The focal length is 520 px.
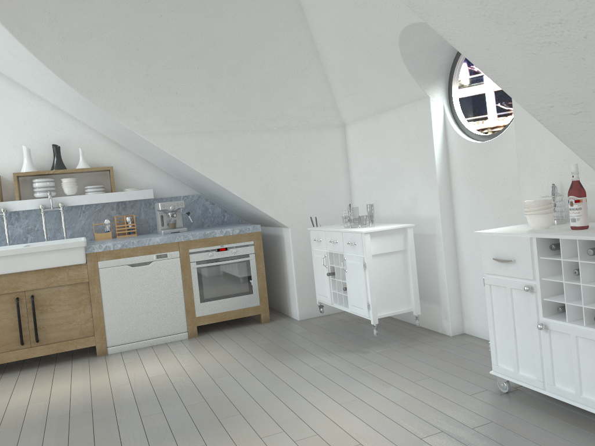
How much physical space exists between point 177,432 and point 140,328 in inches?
76.5

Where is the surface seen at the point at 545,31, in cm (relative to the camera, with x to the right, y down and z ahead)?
(56, -43, 115)

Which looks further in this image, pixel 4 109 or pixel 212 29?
pixel 4 109

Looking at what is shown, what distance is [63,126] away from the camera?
5220 millimetres

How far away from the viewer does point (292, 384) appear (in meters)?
3.39

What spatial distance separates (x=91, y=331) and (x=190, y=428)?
200 cm

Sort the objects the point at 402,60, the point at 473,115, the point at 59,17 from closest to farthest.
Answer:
the point at 59,17, the point at 402,60, the point at 473,115

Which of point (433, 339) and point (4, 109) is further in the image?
point (4, 109)

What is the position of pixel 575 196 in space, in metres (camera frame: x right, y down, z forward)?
(1.37, -0.13, 2.55)

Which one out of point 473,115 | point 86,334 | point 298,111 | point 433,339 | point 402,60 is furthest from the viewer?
point 473,115

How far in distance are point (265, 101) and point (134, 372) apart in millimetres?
2525

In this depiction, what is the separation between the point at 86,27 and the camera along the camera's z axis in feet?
11.7

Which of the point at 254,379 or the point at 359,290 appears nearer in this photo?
the point at 254,379

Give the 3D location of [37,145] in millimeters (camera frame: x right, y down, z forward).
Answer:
(-2590, -774, 5133)

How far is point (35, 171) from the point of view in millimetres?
4946

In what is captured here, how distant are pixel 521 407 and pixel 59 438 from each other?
2.52 m

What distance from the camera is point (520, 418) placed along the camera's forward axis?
2614 mm

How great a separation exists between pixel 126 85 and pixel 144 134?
0.48m

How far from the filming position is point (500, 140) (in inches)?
139

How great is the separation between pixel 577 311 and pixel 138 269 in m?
3.48

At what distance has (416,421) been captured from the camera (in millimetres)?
2698

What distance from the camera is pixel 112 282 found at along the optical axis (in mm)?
4538

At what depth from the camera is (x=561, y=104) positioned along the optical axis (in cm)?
135
